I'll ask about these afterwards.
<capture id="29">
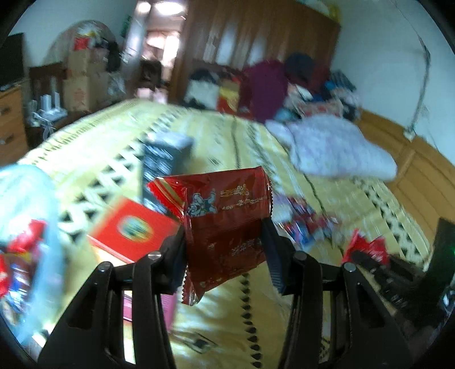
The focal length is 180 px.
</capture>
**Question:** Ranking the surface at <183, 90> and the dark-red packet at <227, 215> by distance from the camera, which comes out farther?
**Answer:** surface at <183, 90>

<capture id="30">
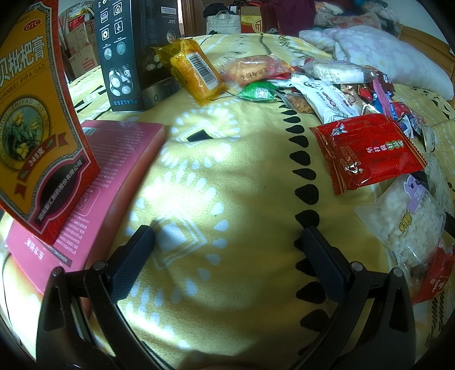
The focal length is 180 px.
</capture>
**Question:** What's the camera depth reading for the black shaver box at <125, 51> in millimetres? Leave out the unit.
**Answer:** 131

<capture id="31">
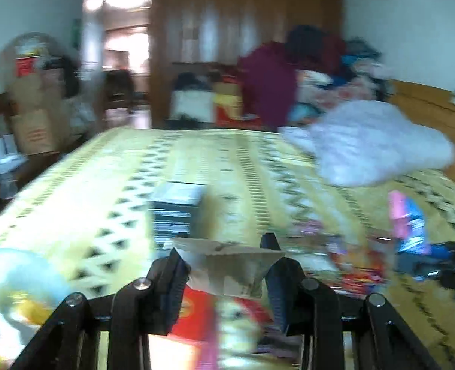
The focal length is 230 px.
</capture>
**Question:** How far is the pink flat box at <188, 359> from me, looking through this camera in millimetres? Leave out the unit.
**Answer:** 188

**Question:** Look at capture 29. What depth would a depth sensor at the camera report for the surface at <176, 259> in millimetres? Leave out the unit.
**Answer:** 79

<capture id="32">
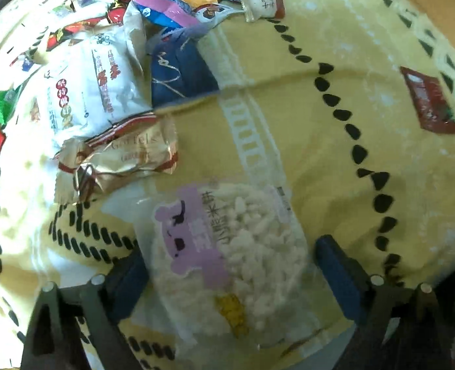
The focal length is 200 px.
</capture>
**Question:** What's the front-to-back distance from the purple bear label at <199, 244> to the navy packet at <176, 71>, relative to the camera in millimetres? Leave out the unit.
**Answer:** 30

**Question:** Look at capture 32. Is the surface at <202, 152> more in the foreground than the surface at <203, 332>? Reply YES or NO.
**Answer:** NO

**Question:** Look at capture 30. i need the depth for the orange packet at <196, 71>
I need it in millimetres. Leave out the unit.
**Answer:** 174

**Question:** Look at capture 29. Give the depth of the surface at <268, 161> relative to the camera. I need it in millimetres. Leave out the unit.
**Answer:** 768

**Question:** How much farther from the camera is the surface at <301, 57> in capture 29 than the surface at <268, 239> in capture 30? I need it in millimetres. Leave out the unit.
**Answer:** 1305

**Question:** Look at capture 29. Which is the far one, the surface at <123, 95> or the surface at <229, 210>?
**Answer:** surface at <123, 95>

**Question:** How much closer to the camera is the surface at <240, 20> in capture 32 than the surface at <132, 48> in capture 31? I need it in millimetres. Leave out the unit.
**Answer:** 2026

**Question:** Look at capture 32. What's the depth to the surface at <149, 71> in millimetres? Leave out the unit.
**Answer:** 117

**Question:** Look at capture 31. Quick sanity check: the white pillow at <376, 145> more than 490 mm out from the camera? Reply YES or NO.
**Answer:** YES

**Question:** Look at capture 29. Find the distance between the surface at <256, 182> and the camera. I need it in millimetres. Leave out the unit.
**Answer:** 116

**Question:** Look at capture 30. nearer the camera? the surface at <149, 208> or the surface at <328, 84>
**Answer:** surface at <149, 208>

